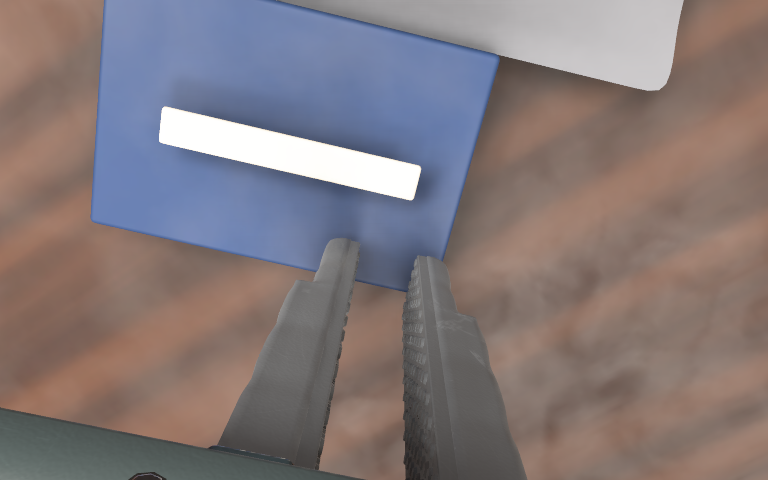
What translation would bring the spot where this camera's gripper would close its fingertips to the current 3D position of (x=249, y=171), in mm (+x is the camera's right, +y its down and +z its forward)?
(-47, -38, -5)

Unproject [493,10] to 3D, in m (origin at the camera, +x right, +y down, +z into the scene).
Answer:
(0.036, -0.075, 0.188)

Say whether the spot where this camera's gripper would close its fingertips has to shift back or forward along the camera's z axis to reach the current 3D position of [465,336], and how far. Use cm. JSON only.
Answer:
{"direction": "back", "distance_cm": 6.0}

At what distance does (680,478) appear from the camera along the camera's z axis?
10.50 inches

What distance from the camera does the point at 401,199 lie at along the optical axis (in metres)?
0.204

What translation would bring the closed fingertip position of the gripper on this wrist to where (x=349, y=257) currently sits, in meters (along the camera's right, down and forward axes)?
(-0.010, -0.008, -0.022)

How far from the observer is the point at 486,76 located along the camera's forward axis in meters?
0.190

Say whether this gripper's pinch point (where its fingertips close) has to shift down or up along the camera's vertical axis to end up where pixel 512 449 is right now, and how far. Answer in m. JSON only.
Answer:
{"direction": "down", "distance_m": 0.025}

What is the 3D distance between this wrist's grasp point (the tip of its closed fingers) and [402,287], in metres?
0.011

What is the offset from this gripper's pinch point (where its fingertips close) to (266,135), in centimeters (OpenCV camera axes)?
(-3.7, -4.7, -2.4)

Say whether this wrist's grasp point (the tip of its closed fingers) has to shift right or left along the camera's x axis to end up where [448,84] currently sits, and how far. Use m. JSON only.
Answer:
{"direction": "right", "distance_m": 0.022}

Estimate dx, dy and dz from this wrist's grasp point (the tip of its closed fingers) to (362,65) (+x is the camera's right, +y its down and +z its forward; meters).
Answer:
(-0.006, -0.071, -0.018)

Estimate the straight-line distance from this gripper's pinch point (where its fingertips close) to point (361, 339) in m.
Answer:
0.050

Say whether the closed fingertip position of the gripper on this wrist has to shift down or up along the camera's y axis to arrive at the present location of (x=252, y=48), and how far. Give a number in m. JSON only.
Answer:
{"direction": "up", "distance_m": 0.077}

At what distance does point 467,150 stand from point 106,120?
4.91 inches

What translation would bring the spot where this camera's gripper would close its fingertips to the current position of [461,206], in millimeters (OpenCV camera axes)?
(31, -27, 19)

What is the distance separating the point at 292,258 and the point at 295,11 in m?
0.085

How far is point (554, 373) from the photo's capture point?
0.251 metres

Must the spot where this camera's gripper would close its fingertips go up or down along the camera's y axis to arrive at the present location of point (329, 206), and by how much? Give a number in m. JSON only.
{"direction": "up", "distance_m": 0.026}

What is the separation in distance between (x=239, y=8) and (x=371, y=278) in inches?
4.03
